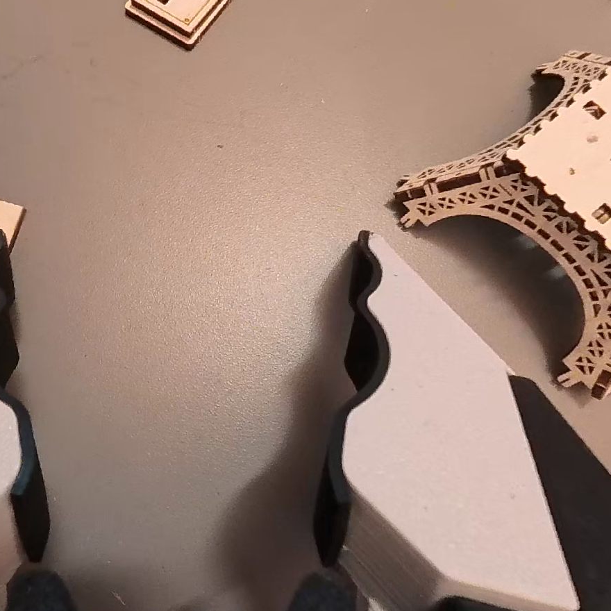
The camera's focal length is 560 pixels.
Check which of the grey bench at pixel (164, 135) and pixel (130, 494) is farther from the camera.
the grey bench at pixel (164, 135)
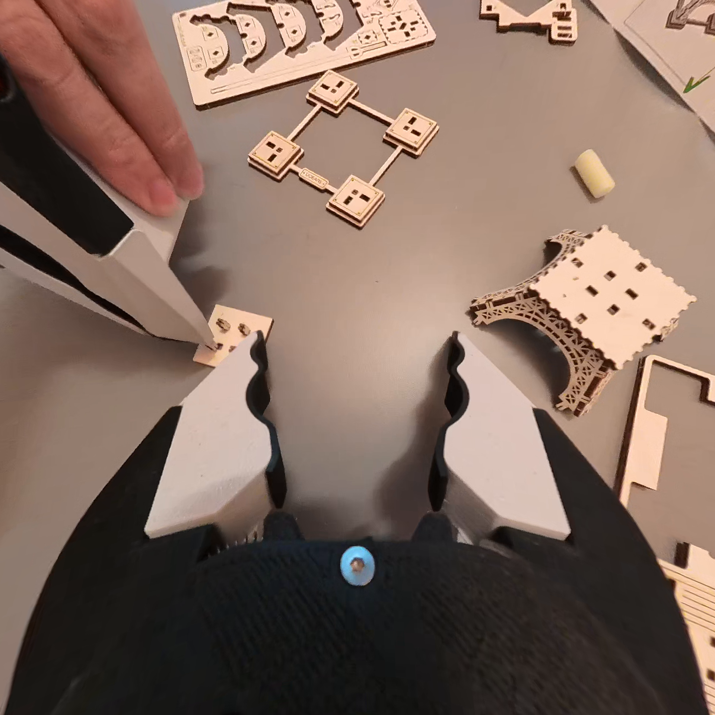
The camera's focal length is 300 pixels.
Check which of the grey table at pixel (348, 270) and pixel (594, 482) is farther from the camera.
the grey table at pixel (348, 270)
